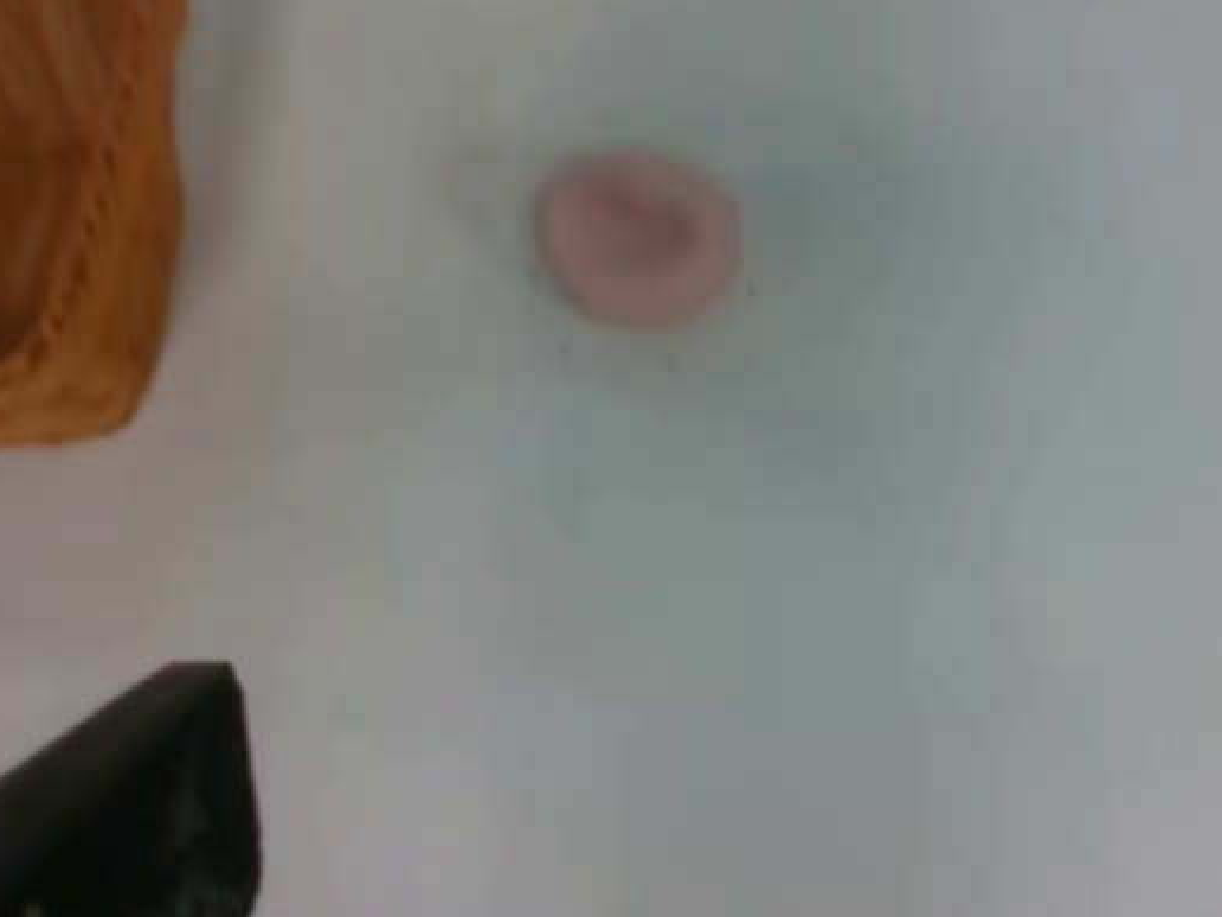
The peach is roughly 6.7 centimeters across.
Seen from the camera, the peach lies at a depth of 46.7 centimeters.
